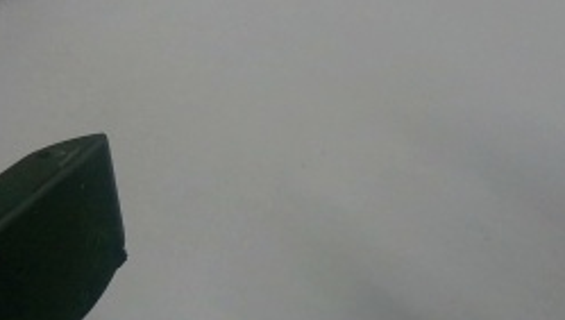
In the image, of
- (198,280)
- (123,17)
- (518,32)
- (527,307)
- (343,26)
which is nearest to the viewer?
(527,307)

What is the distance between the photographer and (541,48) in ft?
0.72

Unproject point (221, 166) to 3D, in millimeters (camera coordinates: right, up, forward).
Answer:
(-25, -3, 209)

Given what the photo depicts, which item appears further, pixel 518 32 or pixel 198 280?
pixel 518 32

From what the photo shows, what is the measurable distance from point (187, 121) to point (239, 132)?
2.7 centimetres

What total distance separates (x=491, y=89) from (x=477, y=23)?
1.84 inches

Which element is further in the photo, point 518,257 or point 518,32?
point 518,32

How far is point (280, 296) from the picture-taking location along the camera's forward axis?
16.8cm

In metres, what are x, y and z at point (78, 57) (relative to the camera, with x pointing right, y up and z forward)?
(-0.108, 0.055, 0.273)

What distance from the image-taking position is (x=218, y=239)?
0.612 ft

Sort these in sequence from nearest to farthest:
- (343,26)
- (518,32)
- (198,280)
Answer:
(198,280) < (518,32) < (343,26)

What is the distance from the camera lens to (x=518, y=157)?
185 millimetres

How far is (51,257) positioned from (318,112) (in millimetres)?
158

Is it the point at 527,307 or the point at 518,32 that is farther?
the point at 518,32

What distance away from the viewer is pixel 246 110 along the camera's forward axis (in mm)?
227

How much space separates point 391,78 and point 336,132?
0.04 meters

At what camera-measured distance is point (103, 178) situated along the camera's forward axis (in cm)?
8.6

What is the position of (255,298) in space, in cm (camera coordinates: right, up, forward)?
(-0.9, -4.7, 16.9)

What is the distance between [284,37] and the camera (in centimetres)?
25.5

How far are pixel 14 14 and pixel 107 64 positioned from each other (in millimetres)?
92

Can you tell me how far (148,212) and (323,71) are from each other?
102 millimetres

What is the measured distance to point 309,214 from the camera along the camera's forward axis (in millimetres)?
186

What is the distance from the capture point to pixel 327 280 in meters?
0.17
